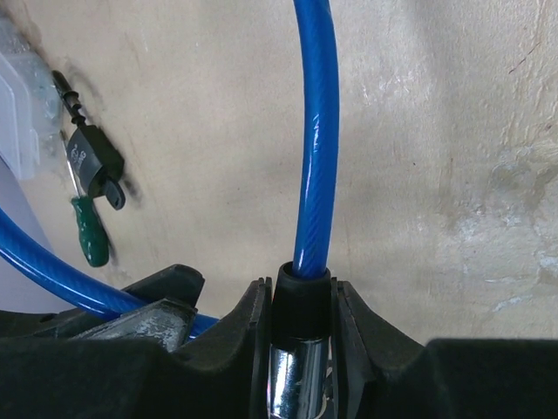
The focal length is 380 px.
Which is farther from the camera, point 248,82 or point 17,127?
point 17,127

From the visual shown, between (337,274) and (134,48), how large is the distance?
22.3 cm

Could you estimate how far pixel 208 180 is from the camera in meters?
0.29

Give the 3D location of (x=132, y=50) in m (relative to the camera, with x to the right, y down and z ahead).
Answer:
(-0.110, -0.120, 0.295)

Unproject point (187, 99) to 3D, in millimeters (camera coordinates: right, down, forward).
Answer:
(-65, -78, 274)

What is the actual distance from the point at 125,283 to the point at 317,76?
1.492 ft

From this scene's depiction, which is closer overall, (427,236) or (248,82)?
(427,236)

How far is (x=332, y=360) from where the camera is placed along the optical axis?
0.13m

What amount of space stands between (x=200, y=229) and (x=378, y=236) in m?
0.17

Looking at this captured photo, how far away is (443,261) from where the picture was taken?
190 millimetres

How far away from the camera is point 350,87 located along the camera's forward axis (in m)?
0.19

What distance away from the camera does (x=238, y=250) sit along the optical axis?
306 millimetres

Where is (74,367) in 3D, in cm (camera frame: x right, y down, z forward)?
(-1.7, 1.3, 3.3)

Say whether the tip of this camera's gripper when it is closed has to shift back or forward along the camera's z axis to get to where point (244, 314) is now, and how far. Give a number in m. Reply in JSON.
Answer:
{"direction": "back", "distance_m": 0.047}

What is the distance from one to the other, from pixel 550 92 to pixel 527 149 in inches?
0.90

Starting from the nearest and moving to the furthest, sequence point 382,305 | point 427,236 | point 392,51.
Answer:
1. point 392,51
2. point 427,236
3. point 382,305

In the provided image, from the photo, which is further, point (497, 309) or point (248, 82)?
point (248, 82)

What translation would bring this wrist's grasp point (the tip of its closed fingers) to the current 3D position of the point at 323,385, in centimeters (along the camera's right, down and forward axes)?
(0.6, 3.4, -1.6)

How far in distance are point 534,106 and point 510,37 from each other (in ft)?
0.09

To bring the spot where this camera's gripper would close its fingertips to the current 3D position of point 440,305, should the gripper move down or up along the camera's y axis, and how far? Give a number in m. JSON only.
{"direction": "down", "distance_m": 0.025}

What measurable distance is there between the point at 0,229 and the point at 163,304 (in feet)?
0.22

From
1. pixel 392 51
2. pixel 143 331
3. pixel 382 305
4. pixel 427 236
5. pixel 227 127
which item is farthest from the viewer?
pixel 227 127

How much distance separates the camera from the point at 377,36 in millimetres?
170

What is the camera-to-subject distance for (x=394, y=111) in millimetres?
177

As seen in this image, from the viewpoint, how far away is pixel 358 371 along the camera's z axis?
7.1cm

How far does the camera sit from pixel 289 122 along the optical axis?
222mm

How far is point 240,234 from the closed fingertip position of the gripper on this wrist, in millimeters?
153
